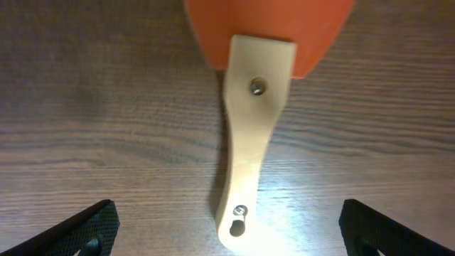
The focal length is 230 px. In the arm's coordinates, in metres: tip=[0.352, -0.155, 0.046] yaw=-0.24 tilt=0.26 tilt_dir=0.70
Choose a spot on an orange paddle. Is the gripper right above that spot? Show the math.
Orange paddle: pixel (266, 38)
Spot straight below the gripper: (211, 162)
Gap right in the picture ≈ 0.027 m
Gap up in the picture ≈ 0.074 m
Picture right, in the arm's axes = (cos(yaw), sin(yaw)) = (cos(-0.24), sin(-0.24)) = (0.971, -0.238)
Picture up, in the arm's axes = (-sin(yaw), cos(yaw)) = (0.238, 0.971)
Move = gap right × picture right + gap up × picture up = 0.027 × (0.971, -0.238) + 0.074 × (0.238, 0.971) = (0.044, 0.065) m
Target = tip + move = (0.352, -0.155) + (0.044, 0.065) = (0.396, -0.090) m
Distance to move = √(0.044² + 0.065²) = 0.078 m
Lined up (within 0.02 m)? 0.078 ≥ 0.02, so no
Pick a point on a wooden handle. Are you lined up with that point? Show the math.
Wooden handle: pixel (261, 57)
Spot straight below the gripper: (211, 162)
Gap right in the picture ≈ 0.025 m
Gap up in the picture ≈ 0.064 m
Picture right, in the arm's axes = (cos(yaw), sin(yaw)) = (cos(-0.24), sin(-0.24)) = (0.971, -0.238)
Picture up, in the arm's axes = (-sin(yaw), cos(yaw)) = (0.238, 0.971)
Move = gap right × picture right + gap up × picture up = 0.025 × (0.971, -0.238) + 0.064 × (0.238, 0.971) = (0.040, 0.056) m
Target = tip + move = (0.352, -0.155) + (0.040, 0.056) = (0.392, -0.099) m
Distance to move = √(0.040² + 0.056²) = 0.069 m
Lined up (within 0.02 m)? 0.069 ≥ 0.02, so no
